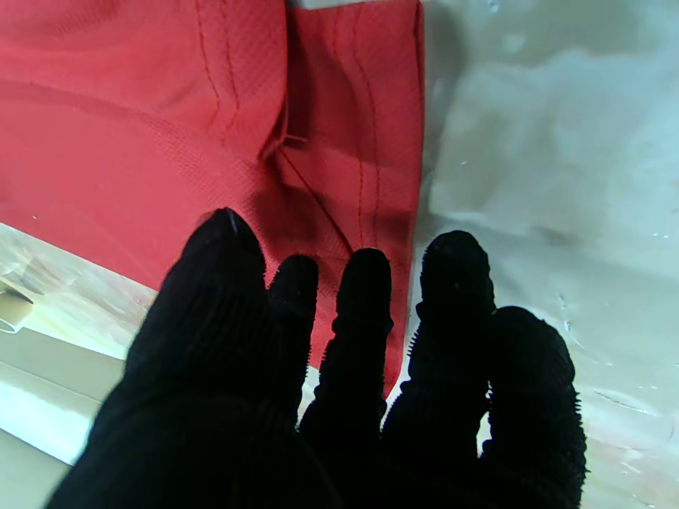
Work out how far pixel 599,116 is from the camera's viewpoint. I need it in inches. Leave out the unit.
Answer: 3.7
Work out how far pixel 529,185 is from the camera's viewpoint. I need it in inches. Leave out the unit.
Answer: 4.4
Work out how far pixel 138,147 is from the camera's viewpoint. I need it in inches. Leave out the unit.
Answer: 6.7
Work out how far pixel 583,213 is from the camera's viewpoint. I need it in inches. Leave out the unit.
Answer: 4.4
